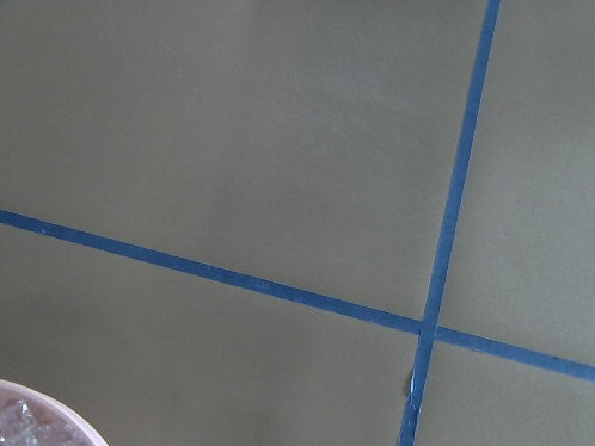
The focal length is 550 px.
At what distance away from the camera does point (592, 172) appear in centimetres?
42.4

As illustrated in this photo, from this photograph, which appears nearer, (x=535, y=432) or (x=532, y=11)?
(x=535, y=432)

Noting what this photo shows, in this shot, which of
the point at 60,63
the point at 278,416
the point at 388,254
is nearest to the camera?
the point at 278,416

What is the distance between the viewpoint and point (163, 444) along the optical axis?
1.220ft

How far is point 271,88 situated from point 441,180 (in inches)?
5.82

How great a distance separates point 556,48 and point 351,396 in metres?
0.313

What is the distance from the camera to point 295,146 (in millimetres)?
422

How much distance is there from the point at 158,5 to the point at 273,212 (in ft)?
0.657

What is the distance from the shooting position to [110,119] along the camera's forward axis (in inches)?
16.61

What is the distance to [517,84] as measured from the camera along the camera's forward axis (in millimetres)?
438

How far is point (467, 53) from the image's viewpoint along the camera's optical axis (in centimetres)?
44.3

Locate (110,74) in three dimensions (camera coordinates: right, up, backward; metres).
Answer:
(-0.149, 0.119, -0.430)

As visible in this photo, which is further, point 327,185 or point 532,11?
point 532,11

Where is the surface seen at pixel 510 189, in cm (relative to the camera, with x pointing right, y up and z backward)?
(15.8, 2.5, -41.9)

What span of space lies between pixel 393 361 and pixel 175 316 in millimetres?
156

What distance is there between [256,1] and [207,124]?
0.114 meters

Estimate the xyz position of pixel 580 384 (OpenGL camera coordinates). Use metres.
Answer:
(0.192, -0.110, -0.390)

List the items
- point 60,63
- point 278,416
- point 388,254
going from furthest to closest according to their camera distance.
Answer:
point 60,63 > point 388,254 > point 278,416

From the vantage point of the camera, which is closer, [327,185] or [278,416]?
[278,416]

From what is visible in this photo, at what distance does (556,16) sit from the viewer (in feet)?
1.483

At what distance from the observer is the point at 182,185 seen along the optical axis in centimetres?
41.2

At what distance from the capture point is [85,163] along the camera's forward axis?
0.413 meters

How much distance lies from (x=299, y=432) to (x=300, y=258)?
0.389ft
